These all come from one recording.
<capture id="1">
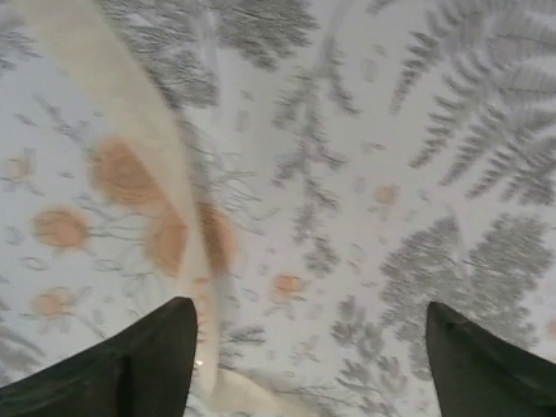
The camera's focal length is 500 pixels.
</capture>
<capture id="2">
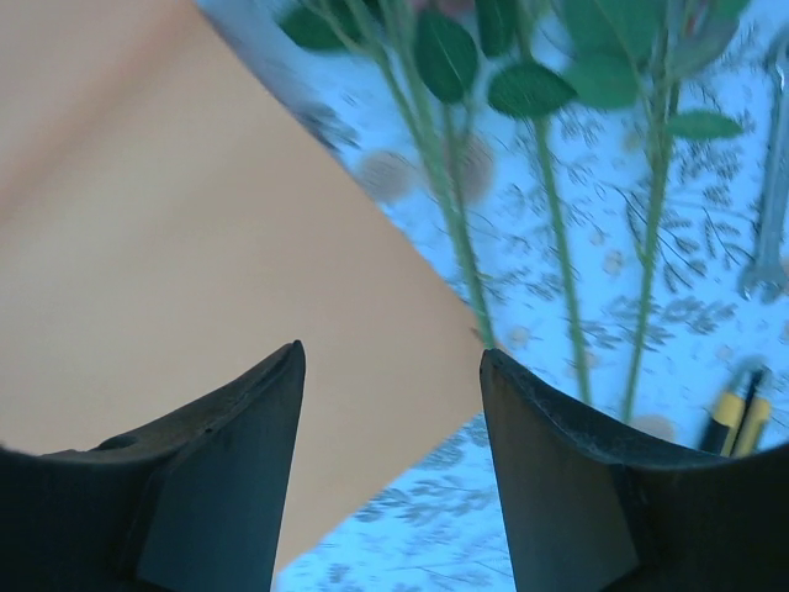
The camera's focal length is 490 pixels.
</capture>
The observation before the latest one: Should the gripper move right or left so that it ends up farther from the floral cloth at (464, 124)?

left

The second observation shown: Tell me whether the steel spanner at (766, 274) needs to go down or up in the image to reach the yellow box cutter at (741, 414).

down

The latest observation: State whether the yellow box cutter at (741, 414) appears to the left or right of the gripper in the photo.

right

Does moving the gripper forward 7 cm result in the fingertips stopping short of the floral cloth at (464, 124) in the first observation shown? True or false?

True.

